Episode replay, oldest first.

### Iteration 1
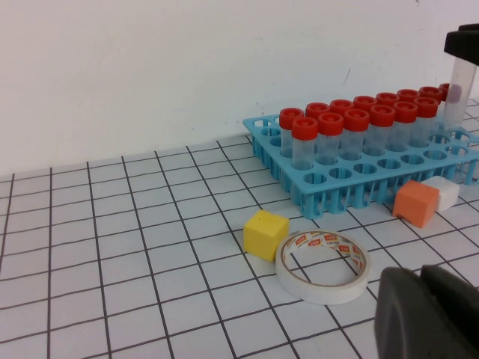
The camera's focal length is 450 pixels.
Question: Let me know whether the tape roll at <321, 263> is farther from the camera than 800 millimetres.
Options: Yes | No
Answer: No

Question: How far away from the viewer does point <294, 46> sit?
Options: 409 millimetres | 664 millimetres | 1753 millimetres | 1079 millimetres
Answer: 664 millimetres

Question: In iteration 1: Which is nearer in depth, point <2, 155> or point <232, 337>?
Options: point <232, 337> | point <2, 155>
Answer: point <232, 337>


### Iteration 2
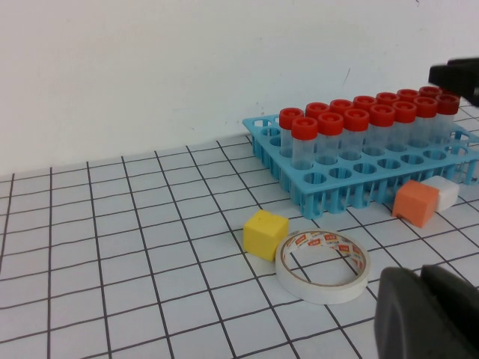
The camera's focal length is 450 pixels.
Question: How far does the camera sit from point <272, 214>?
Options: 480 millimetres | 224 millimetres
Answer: 480 millimetres


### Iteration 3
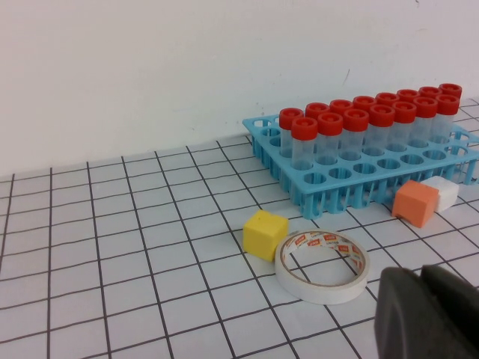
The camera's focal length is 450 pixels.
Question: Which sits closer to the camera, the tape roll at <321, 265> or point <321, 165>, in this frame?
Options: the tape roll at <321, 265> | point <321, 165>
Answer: the tape roll at <321, 265>

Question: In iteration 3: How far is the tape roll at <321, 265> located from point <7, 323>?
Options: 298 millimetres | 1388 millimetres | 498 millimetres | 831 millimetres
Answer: 298 millimetres

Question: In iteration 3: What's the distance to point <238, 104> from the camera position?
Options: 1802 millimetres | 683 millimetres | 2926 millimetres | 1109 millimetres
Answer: 683 millimetres

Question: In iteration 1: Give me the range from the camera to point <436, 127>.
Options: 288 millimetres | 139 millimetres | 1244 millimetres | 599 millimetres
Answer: 599 millimetres

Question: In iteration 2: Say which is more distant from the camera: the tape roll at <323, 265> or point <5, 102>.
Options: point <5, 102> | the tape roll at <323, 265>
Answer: point <5, 102>

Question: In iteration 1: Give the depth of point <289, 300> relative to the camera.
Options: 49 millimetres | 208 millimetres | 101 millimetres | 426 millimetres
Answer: 426 millimetres

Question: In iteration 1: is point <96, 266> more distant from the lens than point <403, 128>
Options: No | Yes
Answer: No

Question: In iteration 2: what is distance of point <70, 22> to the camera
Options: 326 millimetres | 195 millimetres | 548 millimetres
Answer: 548 millimetres

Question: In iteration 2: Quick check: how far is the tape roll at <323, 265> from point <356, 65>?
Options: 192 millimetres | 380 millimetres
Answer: 380 millimetres

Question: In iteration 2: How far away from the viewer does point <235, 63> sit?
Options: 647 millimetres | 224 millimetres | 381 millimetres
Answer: 647 millimetres

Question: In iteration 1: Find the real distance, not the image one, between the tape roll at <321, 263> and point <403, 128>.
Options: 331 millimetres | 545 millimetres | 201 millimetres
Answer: 201 millimetres

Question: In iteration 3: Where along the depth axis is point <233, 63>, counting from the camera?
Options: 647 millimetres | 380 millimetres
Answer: 647 millimetres

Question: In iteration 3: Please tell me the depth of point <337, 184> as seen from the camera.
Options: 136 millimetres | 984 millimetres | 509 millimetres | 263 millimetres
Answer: 509 millimetres

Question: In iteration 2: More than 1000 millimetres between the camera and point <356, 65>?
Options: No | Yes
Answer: No

